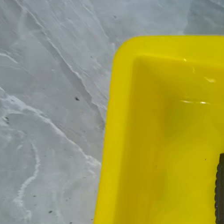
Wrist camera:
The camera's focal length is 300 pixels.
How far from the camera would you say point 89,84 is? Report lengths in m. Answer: About 0.247 meters.
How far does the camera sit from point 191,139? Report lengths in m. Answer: About 0.201 meters.
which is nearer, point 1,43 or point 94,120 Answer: Point 94,120.
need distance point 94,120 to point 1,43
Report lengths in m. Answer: About 0.094 meters.
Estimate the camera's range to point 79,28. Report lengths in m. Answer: About 0.260 meters.
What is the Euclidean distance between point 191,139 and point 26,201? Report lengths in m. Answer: About 0.125 meters.
